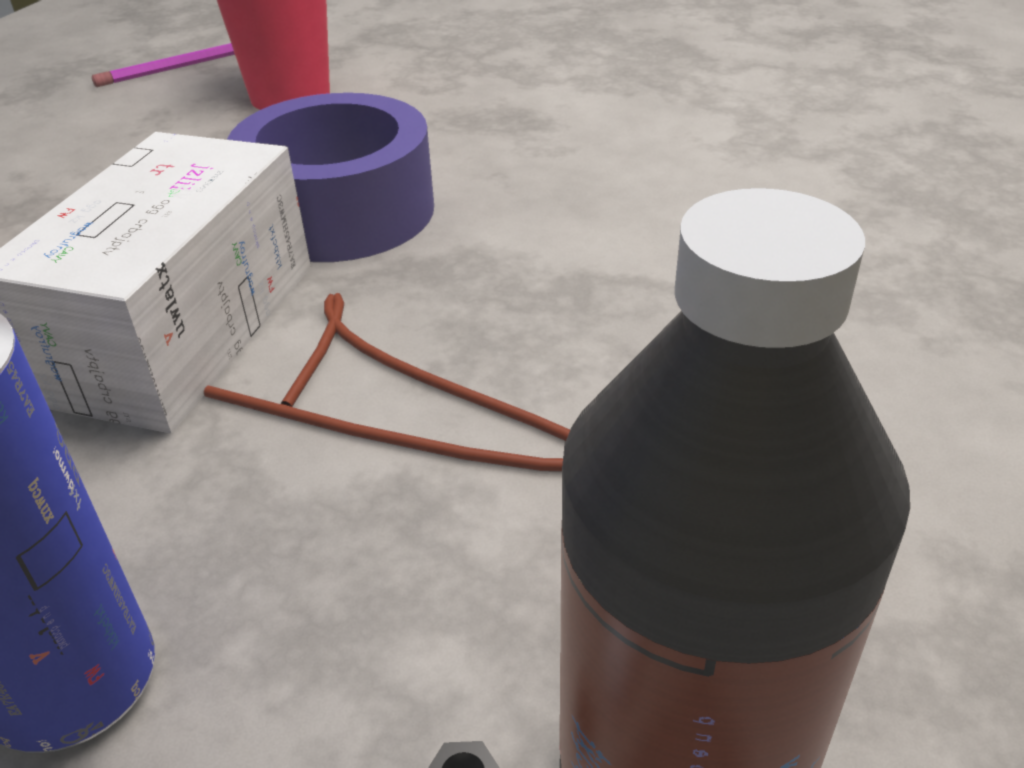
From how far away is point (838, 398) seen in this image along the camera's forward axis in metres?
0.165

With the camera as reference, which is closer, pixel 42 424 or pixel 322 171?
pixel 42 424

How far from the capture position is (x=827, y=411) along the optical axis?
0.536 feet

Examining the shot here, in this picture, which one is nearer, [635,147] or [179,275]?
[179,275]

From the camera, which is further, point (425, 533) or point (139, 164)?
point (139, 164)

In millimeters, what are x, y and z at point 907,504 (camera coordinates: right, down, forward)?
(76, 23, 181)

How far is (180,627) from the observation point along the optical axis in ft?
1.041

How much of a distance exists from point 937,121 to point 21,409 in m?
0.570

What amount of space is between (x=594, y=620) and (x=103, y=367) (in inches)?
10.37

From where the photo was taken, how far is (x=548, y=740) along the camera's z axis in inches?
11.11

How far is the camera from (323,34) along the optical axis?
2.054ft

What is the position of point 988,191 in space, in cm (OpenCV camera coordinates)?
(26.9, -10.9, 53.1)

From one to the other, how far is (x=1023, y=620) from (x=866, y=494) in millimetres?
185

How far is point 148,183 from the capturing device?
0.419 metres

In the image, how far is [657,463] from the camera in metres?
0.169

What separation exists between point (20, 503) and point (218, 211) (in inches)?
7.76

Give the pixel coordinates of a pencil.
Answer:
(162, 65)

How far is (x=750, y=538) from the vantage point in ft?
0.539
